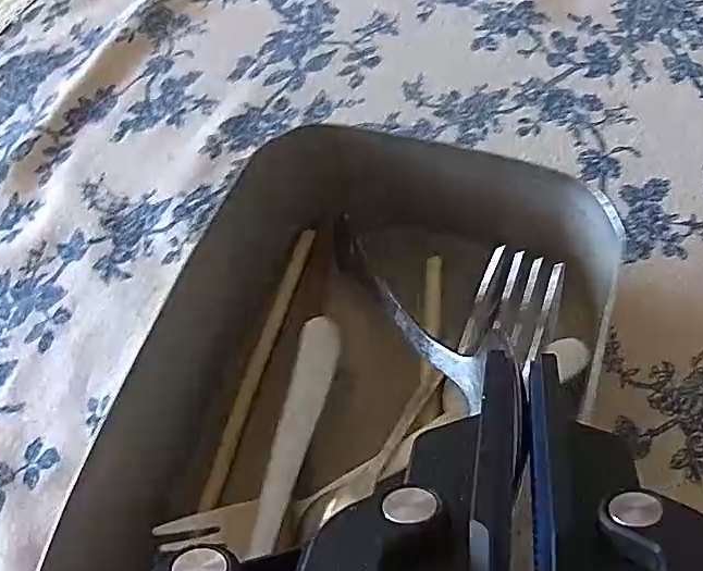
(1) What is the distance between the camera and the point at (525, 286)?
Solution: 21.5 cm.
(2) What is the distance between the camera and the point at (458, 357)?
Solution: 21.4 cm.
(3) What is the distance between the camera and the point at (258, 381)?
Solution: 23.0 cm.
(4) What is the distance between the camera and the point at (288, 135)?
Solution: 21.7 cm.
(5) What is the distance between the camera and the point at (607, 29)?
Solution: 30.5 cm.
